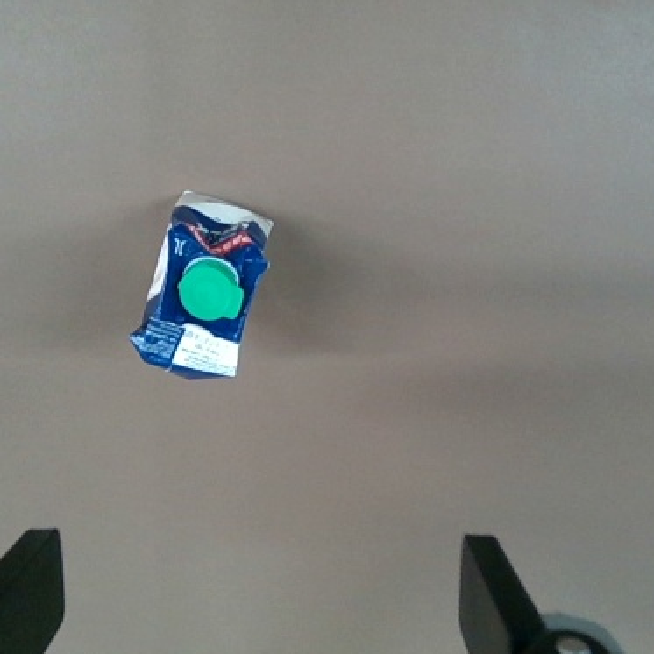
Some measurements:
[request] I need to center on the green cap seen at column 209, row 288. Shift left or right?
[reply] left
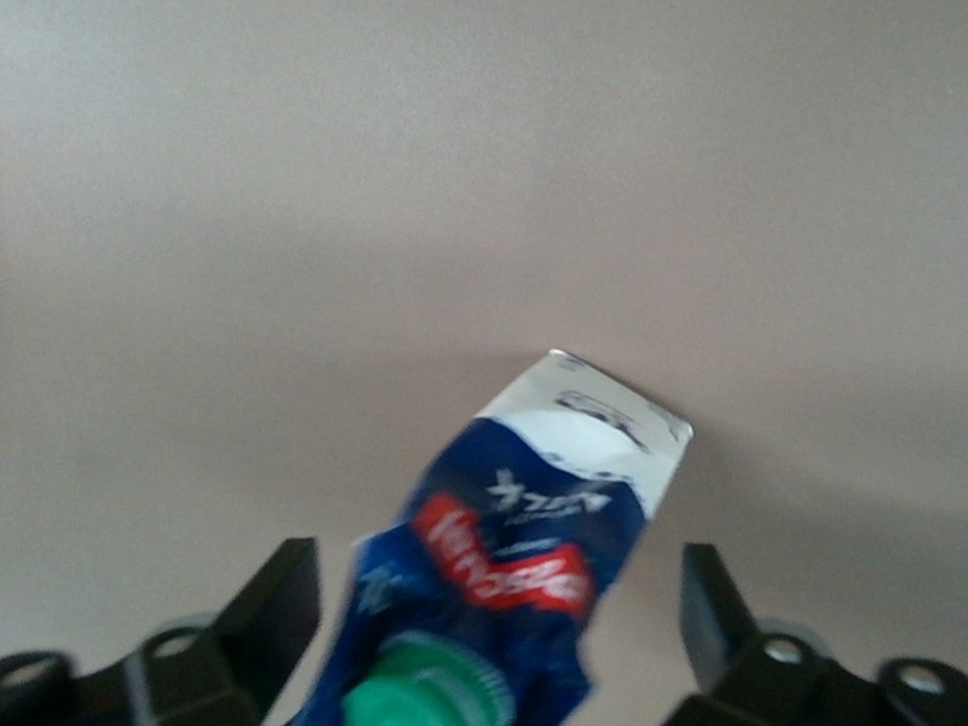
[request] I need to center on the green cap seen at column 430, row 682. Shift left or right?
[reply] left
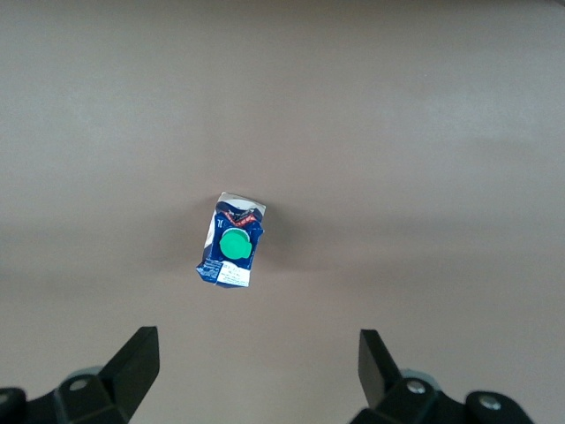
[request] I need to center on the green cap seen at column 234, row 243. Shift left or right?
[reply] left
